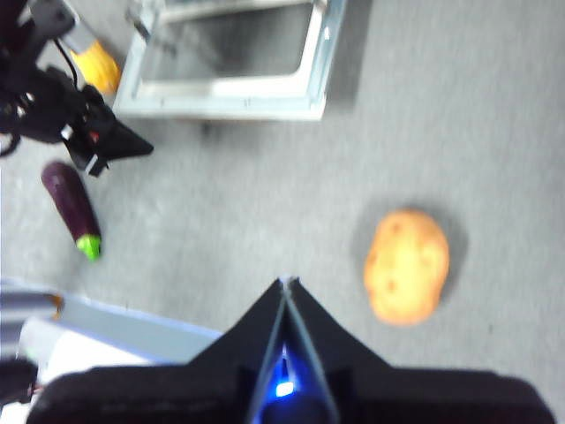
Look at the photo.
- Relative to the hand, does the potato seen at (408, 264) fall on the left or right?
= right
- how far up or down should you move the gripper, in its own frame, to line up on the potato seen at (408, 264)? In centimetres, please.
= down by 8.0
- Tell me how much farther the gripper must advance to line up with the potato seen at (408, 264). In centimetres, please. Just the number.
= 16.1
